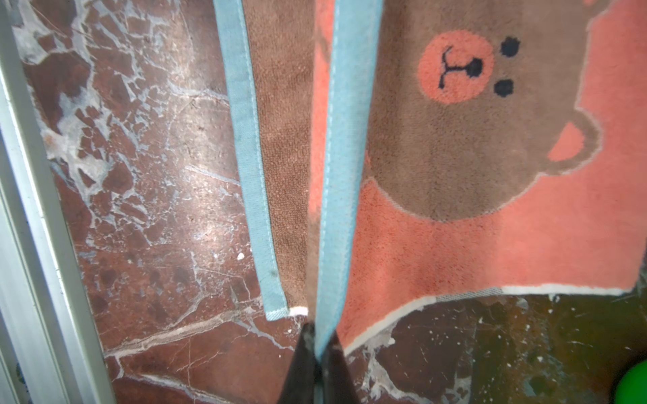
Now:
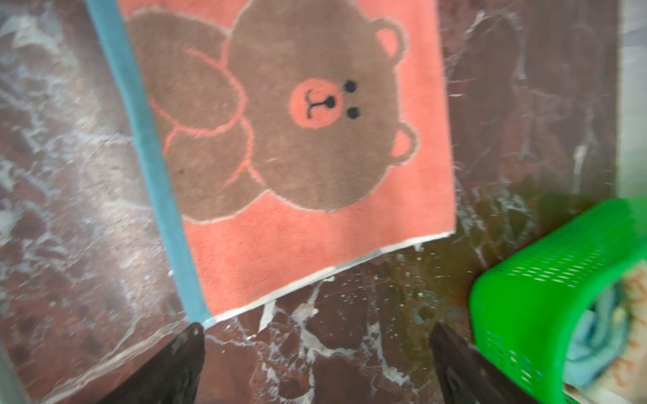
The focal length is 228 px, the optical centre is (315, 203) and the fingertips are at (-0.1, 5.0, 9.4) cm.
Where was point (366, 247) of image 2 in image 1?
[481, 281]
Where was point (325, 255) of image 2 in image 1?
[424, 278]
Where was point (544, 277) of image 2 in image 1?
out of view
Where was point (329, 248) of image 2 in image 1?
[430, 269]
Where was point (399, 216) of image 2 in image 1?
[539, 248]
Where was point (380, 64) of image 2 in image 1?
[566, 15]
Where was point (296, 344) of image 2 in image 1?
[361, 373]
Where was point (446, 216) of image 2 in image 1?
[625, 265]
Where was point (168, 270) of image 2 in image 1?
[238, 253]
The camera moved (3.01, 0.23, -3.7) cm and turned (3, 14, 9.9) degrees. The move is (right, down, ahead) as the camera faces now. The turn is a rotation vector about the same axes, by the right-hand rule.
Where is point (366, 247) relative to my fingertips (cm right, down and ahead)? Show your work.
Same point in image 1: (481, 281)
Lens distortion: small
Without the rotation = (481, 281) rotated by (-3, -14, -9.9) degrees = (419, 261)
Disparity in x = 419 - 366 = 53 px
Pixels from centre = 419 - 315 = 104 px
Depth = (focal length · move right - pixels from centre · move ahead) / disparity = (228 · 3.01 - 104 · (-3.7)) / 53 = (686.28 - (-384.8)) / 53 = 1071.08 / 53 = 20.2 cm
Right of the camera ≈ 4.5 cm
Down from the camera ≈ 3.7 cm
From the fingertips = (right, down, depth) - fingertips = (4.5, 3.7, 20.2) - (-0.1, 5.0, 9.4) = (4.6, -1.3, 10.8) cm
Would the fingertips close on that exact spot? no
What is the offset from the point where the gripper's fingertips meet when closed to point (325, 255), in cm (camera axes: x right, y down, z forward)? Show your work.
Same point in image 1: (424, 278)
Lens distortion: small
Without the rotation = (424, 278) rotated by (-3, -14, -9.9) degrees = (374, 270)
Disparity in x = 374 - 325 = 49 px
Pixels from centre = 374 - 315 = 59 px
Depth = (focal length · move right - pixels from centre · move ahead) / disparity = (228 · 3.01 - 59 · (-3.7)) / 49 = (686.28 - (-218.3)) / 49 = 904.58 / 49 = 18.5 cm
Right of the camera ≈ 0.8 cm
Down from the camera ≈ 4.0 cm
From the fingertips = (right, down, depth) - fingertips = (0.8, 4.0, 18.5) - (-0.1, 5.0, 9.4) = (0.9, -1.0, 9.1) cm
Would the fingertips close on that exact spot? no
